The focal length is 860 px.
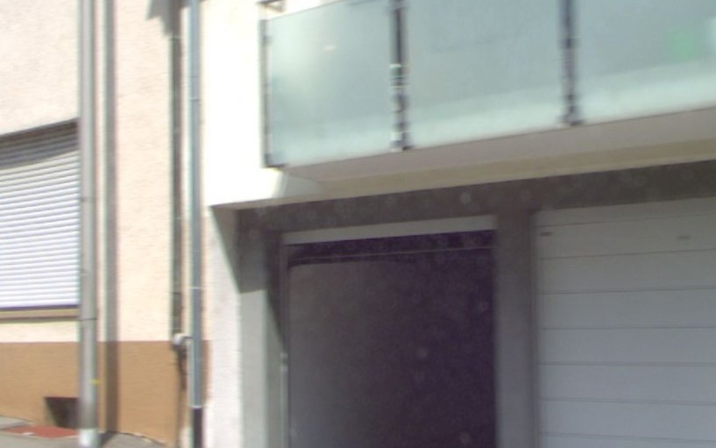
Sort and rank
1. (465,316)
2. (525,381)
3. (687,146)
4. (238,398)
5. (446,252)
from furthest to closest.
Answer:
(465,316), (238,398), (446,252), (525,381), (687,146)

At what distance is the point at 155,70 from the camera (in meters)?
8.36

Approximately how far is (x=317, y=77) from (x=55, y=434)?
4237mm

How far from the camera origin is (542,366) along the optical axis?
6.60 m

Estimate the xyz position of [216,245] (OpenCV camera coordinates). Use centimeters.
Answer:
(-127, 19, 782)

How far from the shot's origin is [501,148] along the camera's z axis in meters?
5.86

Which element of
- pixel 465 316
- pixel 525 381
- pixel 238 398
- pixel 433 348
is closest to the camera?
pixel 525 381

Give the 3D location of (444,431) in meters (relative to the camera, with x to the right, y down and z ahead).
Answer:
(1.11, 2.55, 10.86)

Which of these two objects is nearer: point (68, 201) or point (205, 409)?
point (205, 409)

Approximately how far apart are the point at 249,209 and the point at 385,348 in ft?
8.87

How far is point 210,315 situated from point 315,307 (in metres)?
1.32

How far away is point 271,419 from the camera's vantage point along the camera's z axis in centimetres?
775

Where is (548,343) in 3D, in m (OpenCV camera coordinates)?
(1.49, 0.90, 6.66)

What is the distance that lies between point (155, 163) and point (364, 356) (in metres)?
3.00

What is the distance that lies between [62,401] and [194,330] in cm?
227

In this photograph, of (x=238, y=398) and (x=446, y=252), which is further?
(x=238, y=398)

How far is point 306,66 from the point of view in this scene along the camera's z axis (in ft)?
21.7

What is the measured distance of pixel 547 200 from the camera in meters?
6.46

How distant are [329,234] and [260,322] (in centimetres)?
100

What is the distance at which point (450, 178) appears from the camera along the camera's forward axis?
6593 millimetres

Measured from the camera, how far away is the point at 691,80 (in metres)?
4.88

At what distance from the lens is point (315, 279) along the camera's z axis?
875 cm

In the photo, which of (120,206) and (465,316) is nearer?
(120,206)
